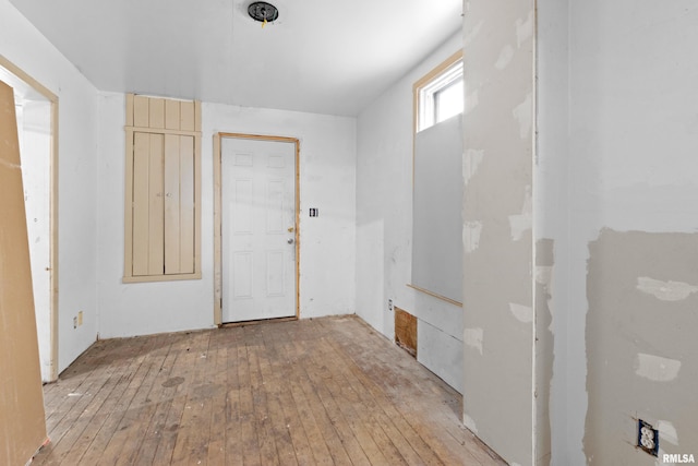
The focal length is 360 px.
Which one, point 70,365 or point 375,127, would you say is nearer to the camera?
point 70,365

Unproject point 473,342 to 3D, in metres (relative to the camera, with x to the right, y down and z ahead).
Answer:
(0.70, 0.61, 1.99)

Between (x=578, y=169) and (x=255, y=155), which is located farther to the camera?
(x=255, y=155)

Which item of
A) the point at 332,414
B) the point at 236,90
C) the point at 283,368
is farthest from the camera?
the point at 236,90

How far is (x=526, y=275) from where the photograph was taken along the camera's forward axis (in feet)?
5.39

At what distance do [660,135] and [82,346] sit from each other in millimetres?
4246

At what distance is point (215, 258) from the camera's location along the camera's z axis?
3955 mm

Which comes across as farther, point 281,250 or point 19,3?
point 281,250

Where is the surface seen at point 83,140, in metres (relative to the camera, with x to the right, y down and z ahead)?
(-2.39, -0.84, 3.22)

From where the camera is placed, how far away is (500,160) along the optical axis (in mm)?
1792

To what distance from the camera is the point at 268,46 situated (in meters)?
2.74

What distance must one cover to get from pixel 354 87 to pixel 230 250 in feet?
7.29

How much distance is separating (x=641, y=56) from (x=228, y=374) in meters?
3.08

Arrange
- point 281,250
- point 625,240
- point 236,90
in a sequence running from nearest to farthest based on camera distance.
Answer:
point 625,240 < point 236,90 < point 281,250

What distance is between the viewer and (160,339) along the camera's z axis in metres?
3.59

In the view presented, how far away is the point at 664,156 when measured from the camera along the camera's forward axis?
1.29m

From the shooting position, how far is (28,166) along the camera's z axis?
2580 mm

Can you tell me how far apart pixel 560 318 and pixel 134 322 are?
383 cm

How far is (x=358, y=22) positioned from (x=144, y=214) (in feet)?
9.32

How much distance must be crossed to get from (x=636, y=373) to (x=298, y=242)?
3.42 metres

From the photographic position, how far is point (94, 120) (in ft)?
11.4

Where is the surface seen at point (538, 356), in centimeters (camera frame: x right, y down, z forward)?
(86, 56, 161)

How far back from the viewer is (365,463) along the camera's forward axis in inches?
69.9
